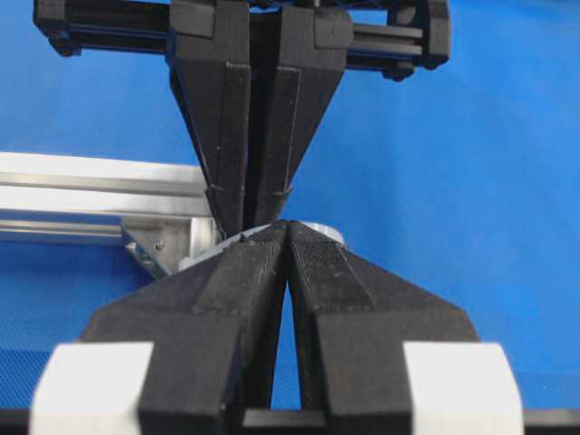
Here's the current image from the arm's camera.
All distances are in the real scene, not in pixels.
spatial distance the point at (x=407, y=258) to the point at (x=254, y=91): 13 centimeters
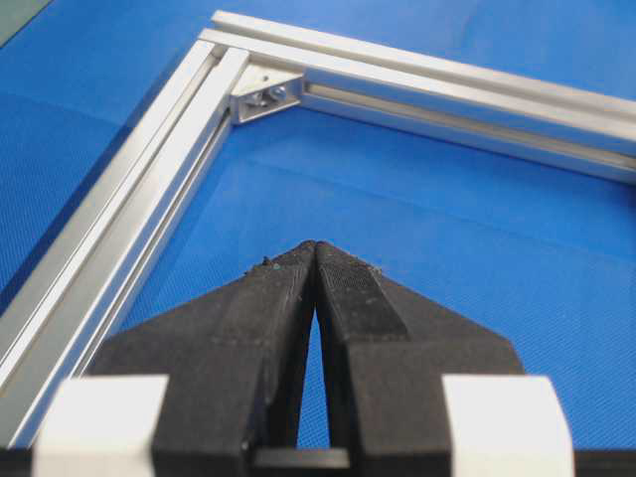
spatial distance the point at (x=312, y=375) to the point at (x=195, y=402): 18 centimeters
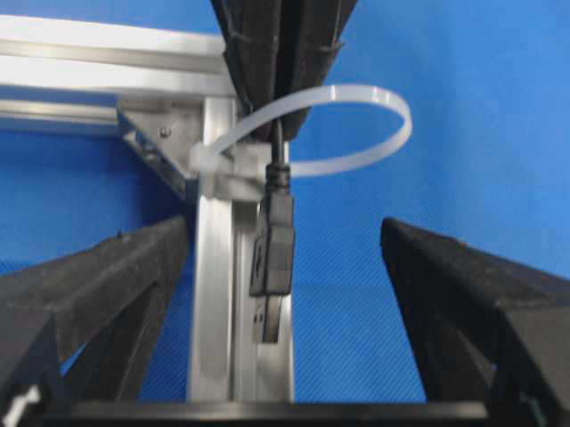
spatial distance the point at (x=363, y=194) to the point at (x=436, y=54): 9 centimeters
